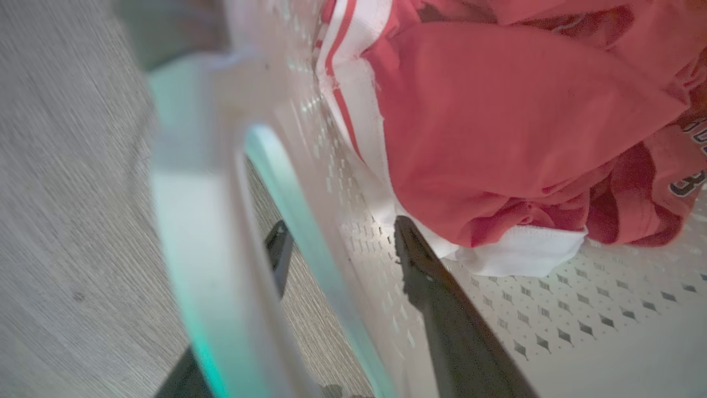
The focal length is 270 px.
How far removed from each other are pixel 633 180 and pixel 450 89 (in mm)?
148

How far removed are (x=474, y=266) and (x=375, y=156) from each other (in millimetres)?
119

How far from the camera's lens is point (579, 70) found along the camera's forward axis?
125mm

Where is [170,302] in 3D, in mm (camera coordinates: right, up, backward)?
(-166, -101, -243)

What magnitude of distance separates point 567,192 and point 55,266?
40.0 centimetres

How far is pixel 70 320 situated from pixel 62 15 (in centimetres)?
26.0

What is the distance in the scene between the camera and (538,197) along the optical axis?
0.17 m

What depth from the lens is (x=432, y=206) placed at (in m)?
0.16

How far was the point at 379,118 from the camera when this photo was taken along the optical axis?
13.8 centimetres

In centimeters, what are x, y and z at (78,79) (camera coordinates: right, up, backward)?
(-17.8, 7.3, -16.6)

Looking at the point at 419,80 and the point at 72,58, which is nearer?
the point at 419,80

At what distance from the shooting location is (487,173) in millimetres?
151

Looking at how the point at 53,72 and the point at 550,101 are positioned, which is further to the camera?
the point at 53,72

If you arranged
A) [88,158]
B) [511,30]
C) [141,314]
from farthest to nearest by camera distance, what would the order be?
[141,314]
[88,158]
[511,30]

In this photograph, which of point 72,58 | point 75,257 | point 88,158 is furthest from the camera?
point 75,257

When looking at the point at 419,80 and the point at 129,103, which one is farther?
the point at 129,103

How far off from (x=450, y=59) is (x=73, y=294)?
1.147 ft

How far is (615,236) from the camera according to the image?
18.1 centimetres

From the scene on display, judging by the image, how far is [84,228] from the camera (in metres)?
0.21

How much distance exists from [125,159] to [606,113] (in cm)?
29.4

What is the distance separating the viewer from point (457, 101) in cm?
13.7

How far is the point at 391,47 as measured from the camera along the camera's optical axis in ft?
0.43

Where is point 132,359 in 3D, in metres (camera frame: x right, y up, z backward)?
(-0.224, -0.171, -0.264)
